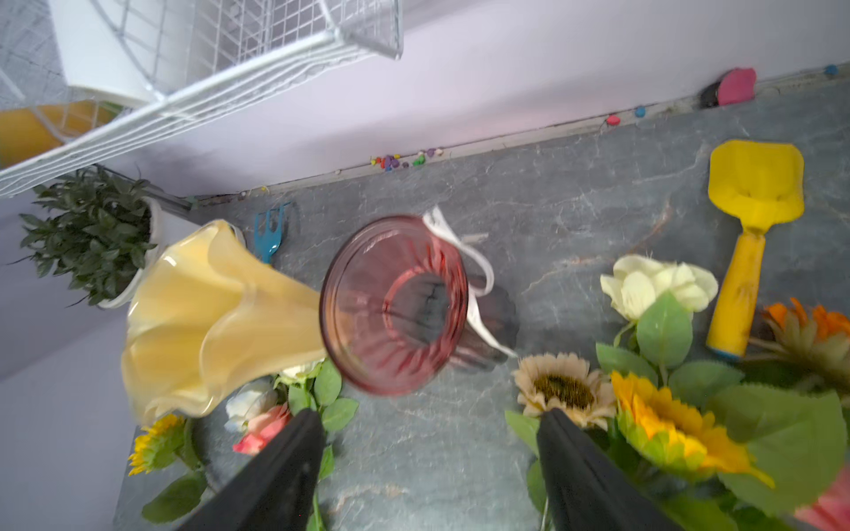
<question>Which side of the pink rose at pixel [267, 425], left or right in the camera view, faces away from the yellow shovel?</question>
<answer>left</answer>
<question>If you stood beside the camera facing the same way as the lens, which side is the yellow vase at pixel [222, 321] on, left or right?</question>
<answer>left</answer>
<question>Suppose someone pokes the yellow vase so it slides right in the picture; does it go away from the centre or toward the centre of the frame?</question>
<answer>toward the centre</answer>
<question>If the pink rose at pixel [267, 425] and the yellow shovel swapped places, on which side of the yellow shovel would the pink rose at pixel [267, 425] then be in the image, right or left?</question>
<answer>right</answer>
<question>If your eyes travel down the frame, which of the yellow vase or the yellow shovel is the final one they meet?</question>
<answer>the yellow vase</answer>
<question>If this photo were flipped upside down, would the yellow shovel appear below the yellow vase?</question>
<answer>yes</answer>
